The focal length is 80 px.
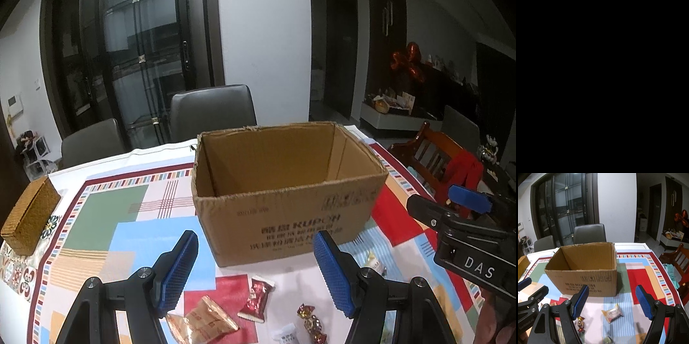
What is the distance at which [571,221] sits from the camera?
1.355 m

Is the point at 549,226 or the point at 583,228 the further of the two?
the point at 549,226

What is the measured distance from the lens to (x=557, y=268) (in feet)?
0.958

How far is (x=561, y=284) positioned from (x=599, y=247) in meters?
0.200

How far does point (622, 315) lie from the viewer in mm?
211

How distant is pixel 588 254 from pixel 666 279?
1.267 ft

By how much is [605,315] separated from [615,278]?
13.1 centimetres

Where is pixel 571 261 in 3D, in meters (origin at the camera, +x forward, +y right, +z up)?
(0.367, -0.153, -0.014)

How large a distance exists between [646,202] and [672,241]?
83.31 inches

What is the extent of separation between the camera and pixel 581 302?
0.084m

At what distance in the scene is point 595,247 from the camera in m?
0.314

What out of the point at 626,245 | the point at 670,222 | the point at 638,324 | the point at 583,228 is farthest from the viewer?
the point at 670,222

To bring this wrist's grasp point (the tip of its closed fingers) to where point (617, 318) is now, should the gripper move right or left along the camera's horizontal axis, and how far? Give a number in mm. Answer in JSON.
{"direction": "right", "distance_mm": 24}

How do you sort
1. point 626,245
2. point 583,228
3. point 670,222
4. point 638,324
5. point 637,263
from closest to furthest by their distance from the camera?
point 638,324
point 637,263
point 626,245
point 583,228
point 670,222

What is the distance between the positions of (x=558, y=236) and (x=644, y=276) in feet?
5.703

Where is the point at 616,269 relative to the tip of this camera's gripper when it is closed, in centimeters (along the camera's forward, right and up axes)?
(6.2, 1.4, 1.8)

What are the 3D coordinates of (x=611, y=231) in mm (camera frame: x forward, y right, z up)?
(1307, 122, 457)

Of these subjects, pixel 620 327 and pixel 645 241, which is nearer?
pixel 620 327

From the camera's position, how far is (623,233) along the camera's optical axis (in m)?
1.309

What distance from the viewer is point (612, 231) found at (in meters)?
1.301

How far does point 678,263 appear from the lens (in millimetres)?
1274

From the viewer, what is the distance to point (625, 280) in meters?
0.335

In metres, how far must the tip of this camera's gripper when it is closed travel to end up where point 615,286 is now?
0.114

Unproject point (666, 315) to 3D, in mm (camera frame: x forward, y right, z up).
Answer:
(49, 64, -59)

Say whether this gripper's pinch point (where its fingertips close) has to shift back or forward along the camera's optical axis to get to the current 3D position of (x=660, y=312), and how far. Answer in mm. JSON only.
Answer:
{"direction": "back", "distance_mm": 76}

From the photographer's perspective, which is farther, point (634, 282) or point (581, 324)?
point (634, 282)

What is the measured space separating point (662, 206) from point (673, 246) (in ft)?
4.056
